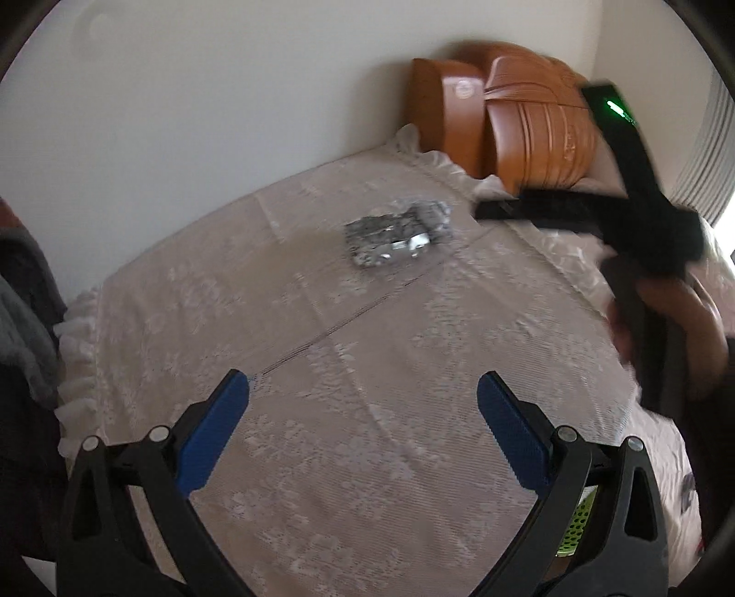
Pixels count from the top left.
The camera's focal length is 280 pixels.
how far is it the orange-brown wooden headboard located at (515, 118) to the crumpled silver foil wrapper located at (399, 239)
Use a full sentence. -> The distance from the orange-brown wooden headboard to the crumpled silver foil wrapper is 530 millimeters.
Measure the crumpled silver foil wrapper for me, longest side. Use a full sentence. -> The actual length of the crumpled silver foil wrapper is close to 115 millimeters.
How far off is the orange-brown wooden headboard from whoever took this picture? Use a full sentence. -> The camera sees the orange-brown wooden headboard at a depth of 495 millimeters.
